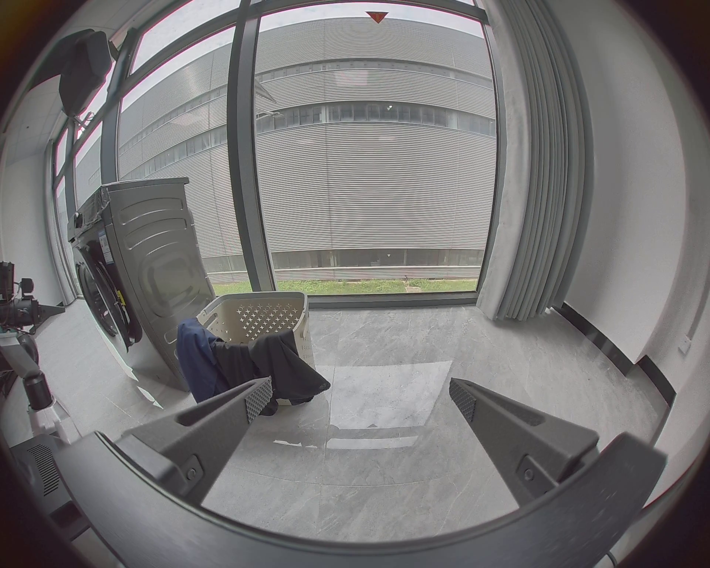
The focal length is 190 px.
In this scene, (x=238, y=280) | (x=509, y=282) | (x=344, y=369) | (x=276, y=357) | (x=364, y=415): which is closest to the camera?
(x=276, y=357)

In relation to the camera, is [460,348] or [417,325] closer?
[460,348]

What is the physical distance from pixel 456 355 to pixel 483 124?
130.3cm

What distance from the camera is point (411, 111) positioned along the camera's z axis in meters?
0.792

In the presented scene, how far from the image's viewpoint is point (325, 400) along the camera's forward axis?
2.106 feet

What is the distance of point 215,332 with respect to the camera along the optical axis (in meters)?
0.602

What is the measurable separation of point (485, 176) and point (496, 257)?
0.505m

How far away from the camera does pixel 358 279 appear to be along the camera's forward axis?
123.0 cm

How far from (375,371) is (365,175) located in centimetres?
97.5

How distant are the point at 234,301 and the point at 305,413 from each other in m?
0.497

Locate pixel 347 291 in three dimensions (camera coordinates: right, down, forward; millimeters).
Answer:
(-53, 51, 1268)

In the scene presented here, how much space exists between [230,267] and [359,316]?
0.928 m

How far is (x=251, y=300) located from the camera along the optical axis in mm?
683

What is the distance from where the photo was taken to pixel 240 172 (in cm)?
79.4

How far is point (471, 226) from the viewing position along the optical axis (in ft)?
3.524

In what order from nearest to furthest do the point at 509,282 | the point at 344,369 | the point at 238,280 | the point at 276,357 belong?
the point at 276,357 → the point at 344,369 → the point at 509,282 → the point at 238,280

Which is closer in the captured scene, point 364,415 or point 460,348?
point 364,415

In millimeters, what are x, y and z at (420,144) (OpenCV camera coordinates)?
(352, -757, 876)

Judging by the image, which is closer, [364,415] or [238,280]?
[364,415]

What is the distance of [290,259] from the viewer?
3.846 feet

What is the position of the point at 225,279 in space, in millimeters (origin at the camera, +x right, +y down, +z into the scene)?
(-919, -32, 1209)

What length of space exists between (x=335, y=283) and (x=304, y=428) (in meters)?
0.856

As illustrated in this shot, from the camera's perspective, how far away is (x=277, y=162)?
0.916m
